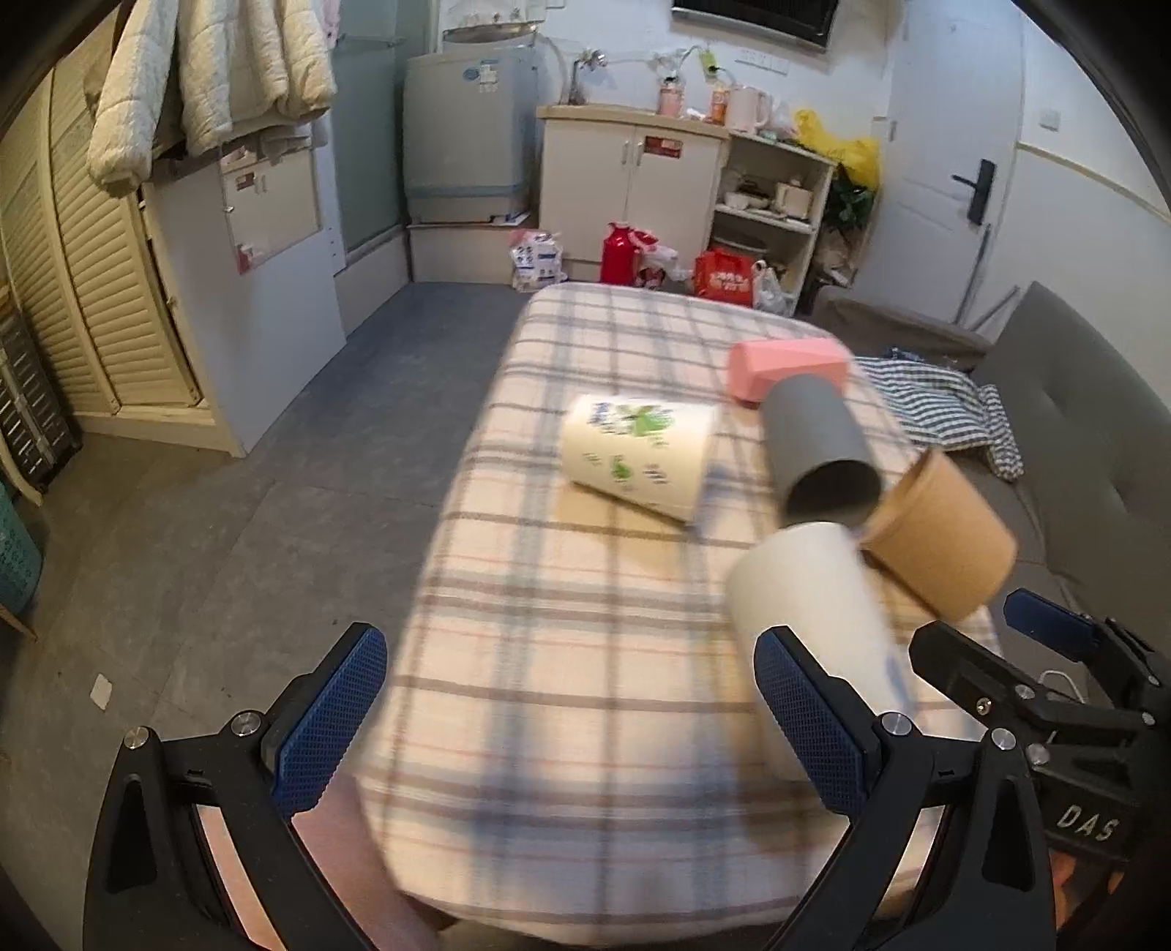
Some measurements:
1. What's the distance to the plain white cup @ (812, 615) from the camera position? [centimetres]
15.6 centimetres
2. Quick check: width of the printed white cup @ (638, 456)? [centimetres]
5.8 centimetres
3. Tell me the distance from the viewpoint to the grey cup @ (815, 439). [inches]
9.3 inches
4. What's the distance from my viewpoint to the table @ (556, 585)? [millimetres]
233 millimetres
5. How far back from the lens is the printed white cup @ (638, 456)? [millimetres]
234 millimetres
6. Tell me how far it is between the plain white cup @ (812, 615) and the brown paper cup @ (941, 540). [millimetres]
126 millimetres
